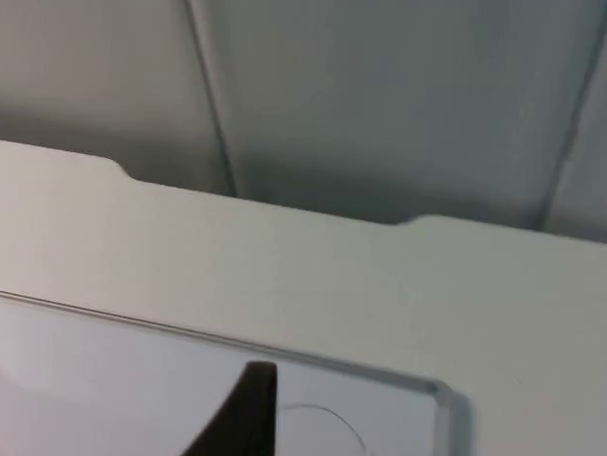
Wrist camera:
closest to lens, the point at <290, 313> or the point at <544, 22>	the point at <544, 22>
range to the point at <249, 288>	67 cm
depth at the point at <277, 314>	64 cm
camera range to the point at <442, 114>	66 cm
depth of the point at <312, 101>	69 cm
